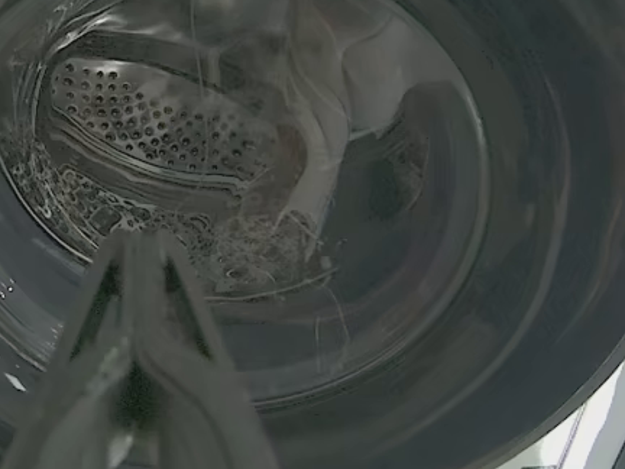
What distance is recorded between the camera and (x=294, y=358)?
476 millimetres

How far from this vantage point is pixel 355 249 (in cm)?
43.9

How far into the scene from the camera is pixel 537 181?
1.213ft

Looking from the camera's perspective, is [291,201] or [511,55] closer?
[511,55]

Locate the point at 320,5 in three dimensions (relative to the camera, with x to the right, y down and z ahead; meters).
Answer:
(0.003, -0.106, 0.338)

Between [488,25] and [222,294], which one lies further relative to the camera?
[222,294]

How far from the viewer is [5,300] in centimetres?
41.6

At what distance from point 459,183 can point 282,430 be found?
0.669ft

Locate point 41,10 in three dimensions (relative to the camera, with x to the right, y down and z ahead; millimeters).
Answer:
(-129, -109, 323)

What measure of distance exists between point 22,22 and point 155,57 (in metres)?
0.08

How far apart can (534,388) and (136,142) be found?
0.26 metres

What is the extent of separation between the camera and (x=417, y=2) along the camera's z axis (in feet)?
1.08

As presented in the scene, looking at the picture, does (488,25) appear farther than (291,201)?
No

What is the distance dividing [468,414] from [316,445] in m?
0.10

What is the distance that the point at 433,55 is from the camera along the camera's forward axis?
1.143ft

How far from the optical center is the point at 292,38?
36.0 cm

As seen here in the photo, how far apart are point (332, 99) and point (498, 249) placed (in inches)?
4.54

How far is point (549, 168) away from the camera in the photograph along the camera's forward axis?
365 mm

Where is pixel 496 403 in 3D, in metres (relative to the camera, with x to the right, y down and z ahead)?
(0.103, 0.097, 0.442)

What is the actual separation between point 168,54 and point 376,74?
0.11 meters

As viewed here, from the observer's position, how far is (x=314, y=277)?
45.6cm
